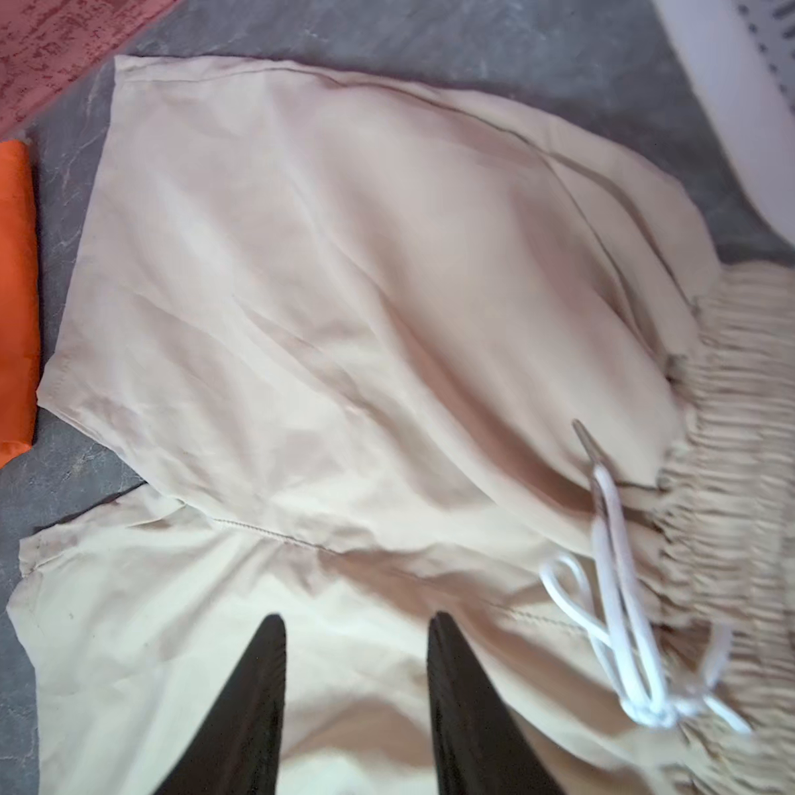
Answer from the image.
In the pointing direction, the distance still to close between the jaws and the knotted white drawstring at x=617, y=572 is 6 centimetres.
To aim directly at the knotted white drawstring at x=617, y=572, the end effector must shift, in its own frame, down.
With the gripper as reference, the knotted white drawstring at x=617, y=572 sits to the right.
